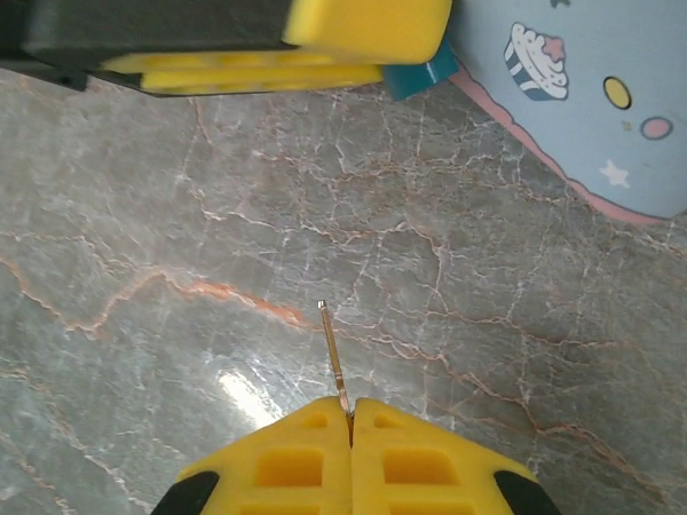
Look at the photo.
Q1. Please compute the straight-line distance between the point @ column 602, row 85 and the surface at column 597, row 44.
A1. 0.8 centimeters or so.

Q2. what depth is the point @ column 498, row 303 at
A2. Close to 13.2 centimeters.

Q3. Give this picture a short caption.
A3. Yellow gripper holding a thin metal pin

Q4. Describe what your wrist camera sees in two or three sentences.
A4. My yellow gripper fingers are closed around a thin metallic pin or rod, which points out over a grey marble-patterned surface with white and rusty veins. At the top left is a black and yellow object with a bit of teal at its end. A pale blue item with a pink edge and cartoon drawings lies at the top right.

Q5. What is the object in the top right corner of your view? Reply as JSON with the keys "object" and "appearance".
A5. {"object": "flat-looking item with a cartoon print", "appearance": "pale blue with a pink edge, decorated with a cupcake, a star and ovals"}

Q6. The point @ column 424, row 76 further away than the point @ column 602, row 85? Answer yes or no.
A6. Yes.

